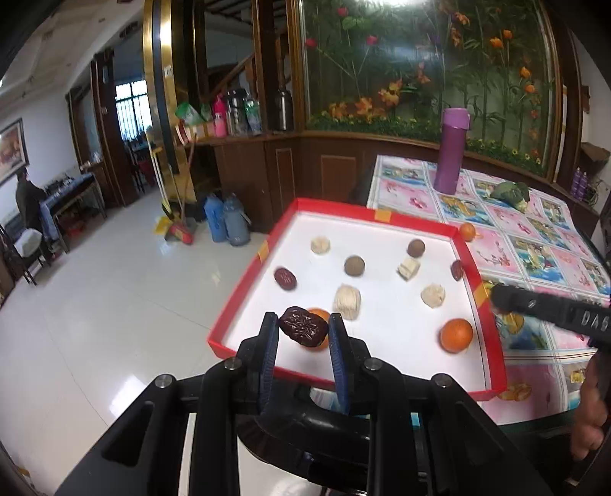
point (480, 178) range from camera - 53.7 cm
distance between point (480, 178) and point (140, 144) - 457.7 cm
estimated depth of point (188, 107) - 134.5 cm
